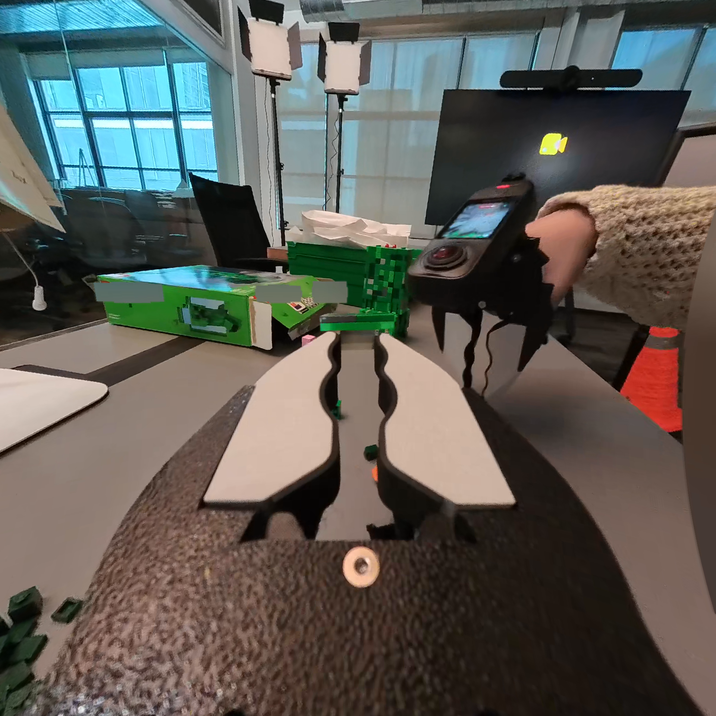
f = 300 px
**Question:** The spot at [524, 253] or the spot at [145, 96], farther from camera?
**Answer:** the spot at [145, 96]

**Question:** The spot at [578, 88] closer than the spot at [618, 247]?
**Answer:** nope

**Question:** Is the spot at [4, 13] or is the spot at [260, 677] the farther one from the camera?
**Answer:** the spot at [4, 13]

**Question:** What's the distance from my viewpoint to the spot at [554, 454]?
**Answer:** ~25.9 centimeters

